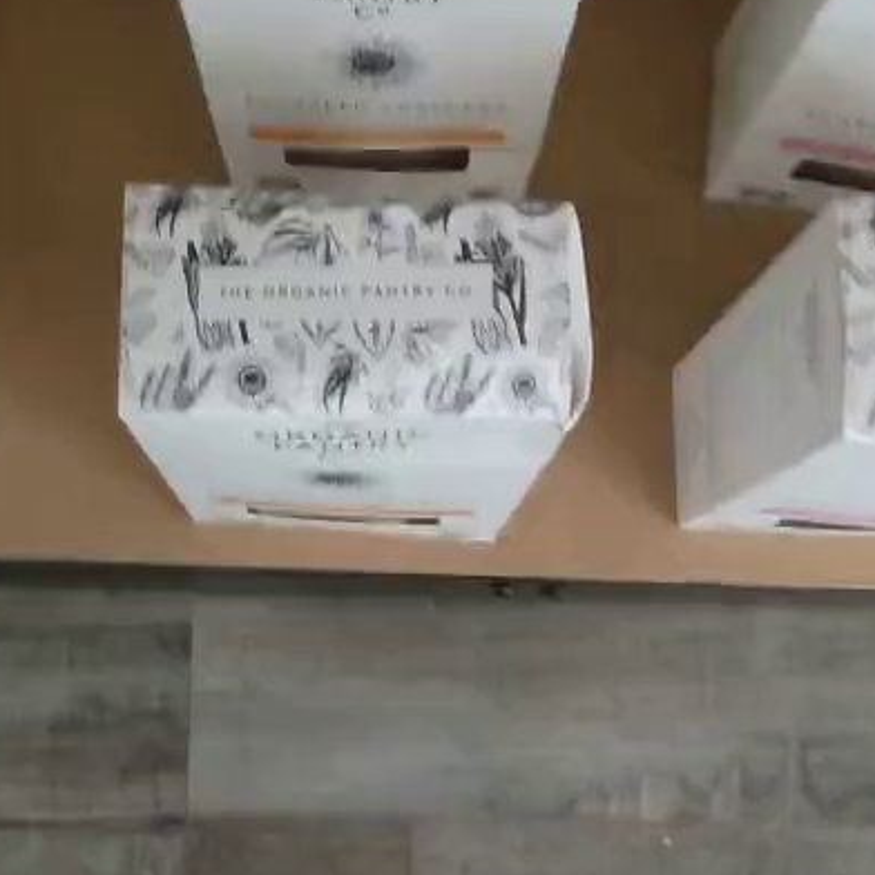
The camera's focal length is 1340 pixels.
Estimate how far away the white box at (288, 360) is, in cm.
35.1
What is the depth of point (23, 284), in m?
0.548
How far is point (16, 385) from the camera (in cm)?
54.1
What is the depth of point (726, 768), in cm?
57.9
